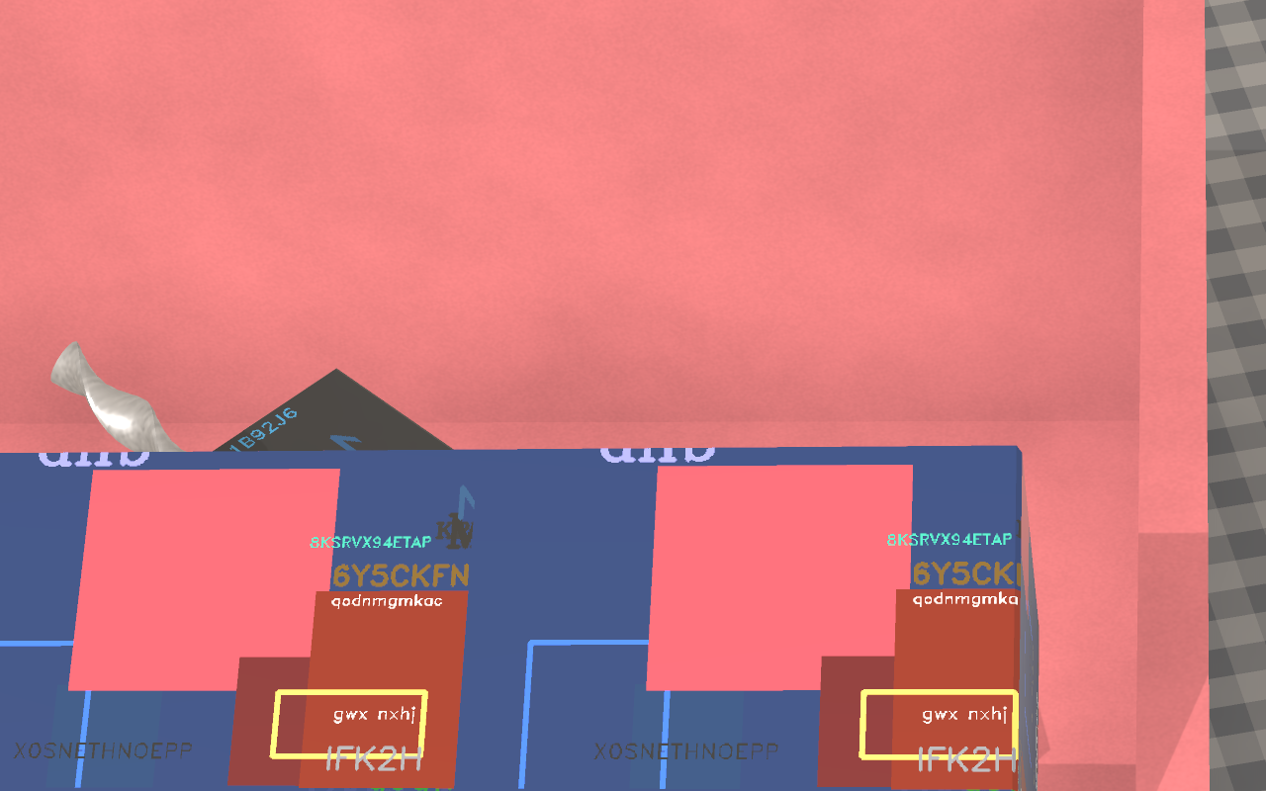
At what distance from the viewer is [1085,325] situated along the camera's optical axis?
852 mm

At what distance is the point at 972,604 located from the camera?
24.94 inches

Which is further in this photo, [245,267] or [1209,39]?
[1209,39]

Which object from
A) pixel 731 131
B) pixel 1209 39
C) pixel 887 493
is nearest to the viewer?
pixel 887 493

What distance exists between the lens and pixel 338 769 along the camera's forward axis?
0.634m

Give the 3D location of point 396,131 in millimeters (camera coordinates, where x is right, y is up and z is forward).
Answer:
(-44, 49, 834)

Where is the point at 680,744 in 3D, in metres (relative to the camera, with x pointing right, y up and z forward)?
(0.007, -0.049, 0.629)

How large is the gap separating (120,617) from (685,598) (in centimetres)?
8.2

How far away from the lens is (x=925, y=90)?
0.816 m

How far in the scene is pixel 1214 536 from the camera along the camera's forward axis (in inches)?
33.33

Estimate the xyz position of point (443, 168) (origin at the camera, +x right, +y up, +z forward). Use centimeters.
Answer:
(-3.5, 4.3, 83.9)

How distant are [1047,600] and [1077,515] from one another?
0.076 ft

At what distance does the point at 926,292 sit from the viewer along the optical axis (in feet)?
2.788

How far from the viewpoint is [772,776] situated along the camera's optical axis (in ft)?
2.052

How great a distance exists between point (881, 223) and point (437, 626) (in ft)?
0.724

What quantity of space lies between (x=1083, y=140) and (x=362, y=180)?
0.135 metres

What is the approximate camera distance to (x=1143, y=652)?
661 mm

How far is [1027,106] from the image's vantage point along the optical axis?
2.680 feet

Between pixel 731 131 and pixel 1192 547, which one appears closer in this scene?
pixel 1192 547

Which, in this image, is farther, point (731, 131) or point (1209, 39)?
point (1209, 39)

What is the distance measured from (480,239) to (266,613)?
0.705 ft

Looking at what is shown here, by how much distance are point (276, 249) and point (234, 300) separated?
0.016m

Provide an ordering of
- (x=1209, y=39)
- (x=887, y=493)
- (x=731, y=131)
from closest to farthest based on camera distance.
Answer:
(x=887, y=493) < (x=731, y=131) < (x=1209, y=39)
